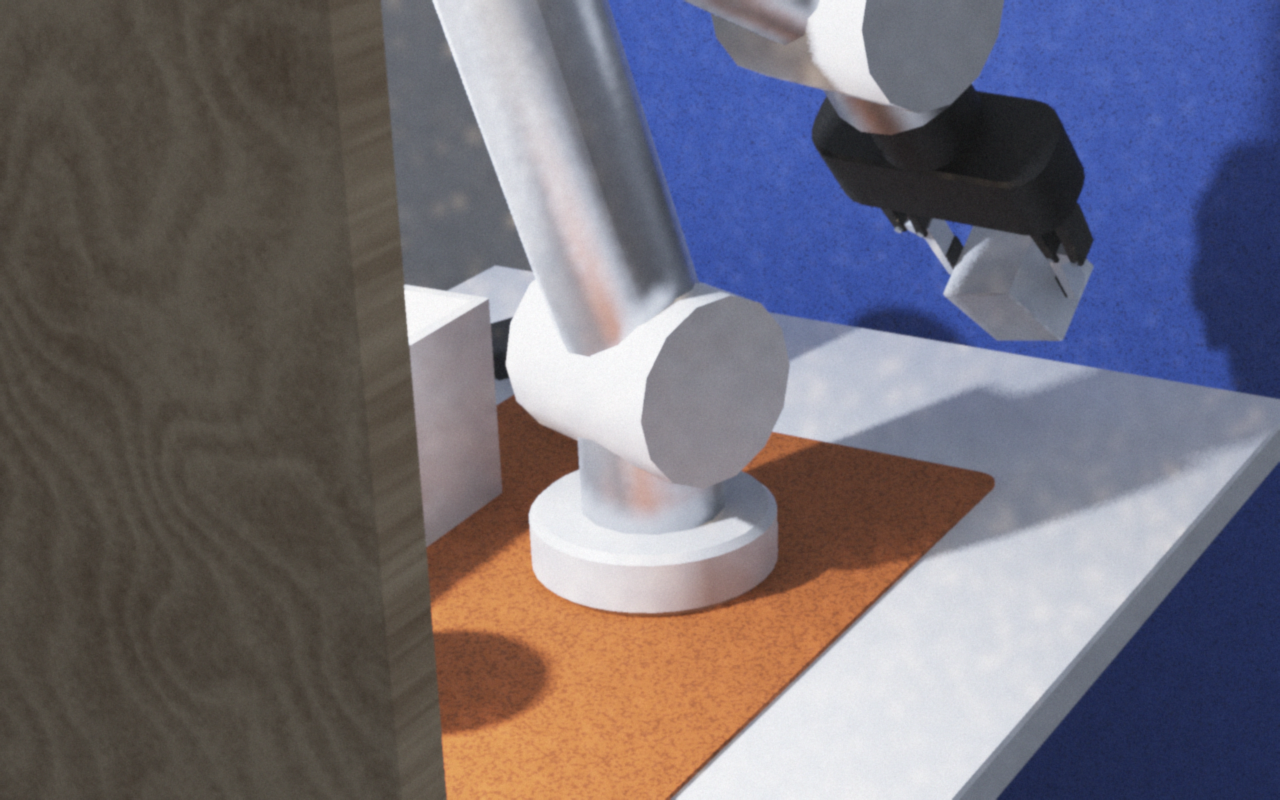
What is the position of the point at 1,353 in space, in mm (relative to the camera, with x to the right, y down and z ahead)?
(-182, -13, 664)

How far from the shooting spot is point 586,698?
113.0cm

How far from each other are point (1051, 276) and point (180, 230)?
85.3cm

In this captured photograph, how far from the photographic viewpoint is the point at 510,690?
114.0 centimetres

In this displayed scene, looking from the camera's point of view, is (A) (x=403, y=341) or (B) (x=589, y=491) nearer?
(A) (x=403, y=341)

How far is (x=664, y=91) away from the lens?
176.6 cm

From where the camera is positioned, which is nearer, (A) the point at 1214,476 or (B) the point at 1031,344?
(A) the point at 1214,476

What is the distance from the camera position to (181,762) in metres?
0.69

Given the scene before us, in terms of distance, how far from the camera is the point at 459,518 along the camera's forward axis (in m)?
1.32

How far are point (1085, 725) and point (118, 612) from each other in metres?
1.21

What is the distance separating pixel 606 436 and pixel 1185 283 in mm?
576

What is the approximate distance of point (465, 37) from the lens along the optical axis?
108.1cm

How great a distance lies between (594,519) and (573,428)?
0.05m

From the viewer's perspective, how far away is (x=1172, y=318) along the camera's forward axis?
1611 mm

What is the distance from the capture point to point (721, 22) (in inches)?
46.57

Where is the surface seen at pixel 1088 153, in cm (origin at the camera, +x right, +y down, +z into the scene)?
(30.8, -16.9, 160.1)

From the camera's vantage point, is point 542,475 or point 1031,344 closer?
point 542,475
